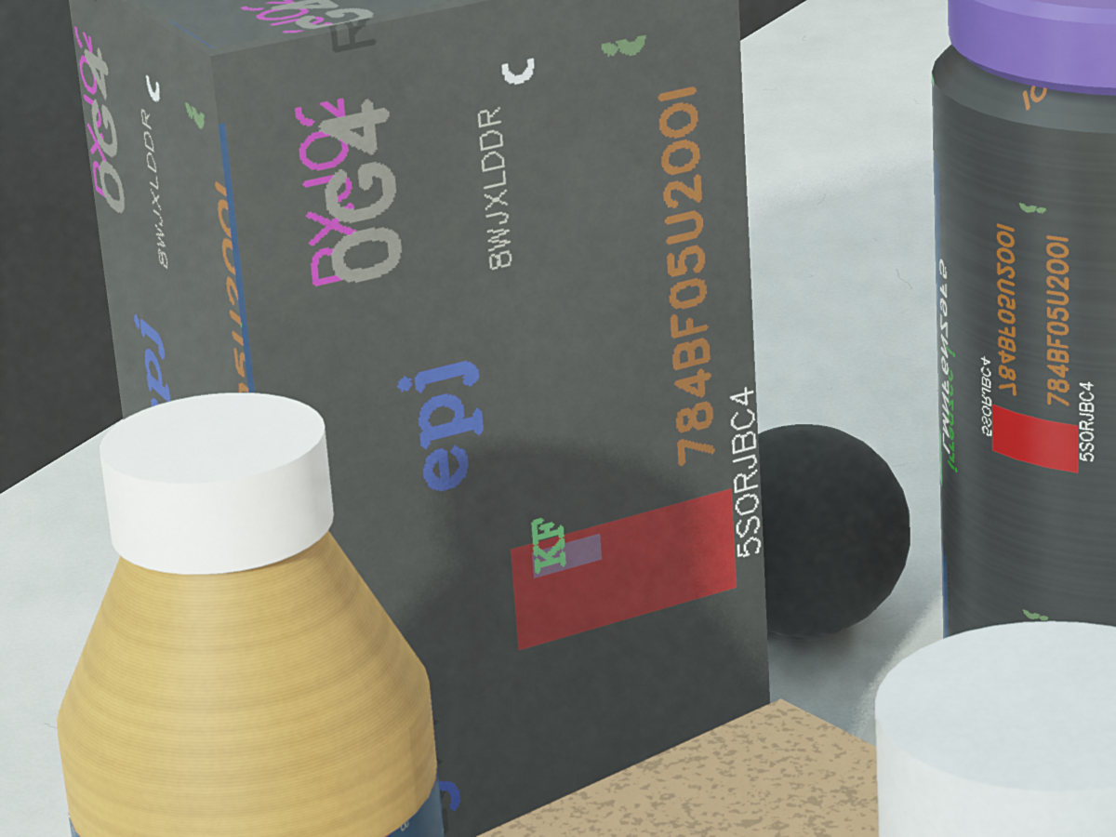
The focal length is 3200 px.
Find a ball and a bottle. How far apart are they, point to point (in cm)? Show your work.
Ball: pixel (828, 529), depth ≈ 62.1 cm
Bottle: pixel (240, 646), depth ≈ 42.0 cm
Gap in the image plane ≈ 9.5 cm
Depth gap = 62.1 - 42.0 = 20.1 cm
Distance = sqrt(gap in the image plane^2 + depth gap^2) = sqrt(9.5^2 + 20.1^2) = 22.2 cm
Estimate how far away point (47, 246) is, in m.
0.921
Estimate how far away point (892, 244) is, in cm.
85.2
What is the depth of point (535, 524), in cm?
53.8
